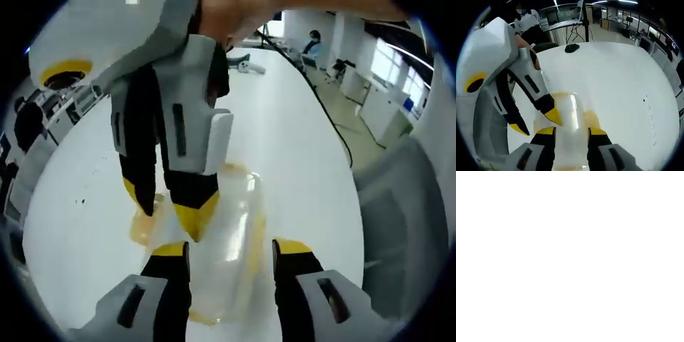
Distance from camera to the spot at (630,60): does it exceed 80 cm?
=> no
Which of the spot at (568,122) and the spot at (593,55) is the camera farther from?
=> the spot at (593,55)
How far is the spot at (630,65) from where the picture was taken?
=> about 29.8 cm
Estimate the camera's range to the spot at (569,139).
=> about 18.2 cm
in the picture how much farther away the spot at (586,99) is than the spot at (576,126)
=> about 3.9 cm
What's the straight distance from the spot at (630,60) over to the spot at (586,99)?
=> about 38.6 cm
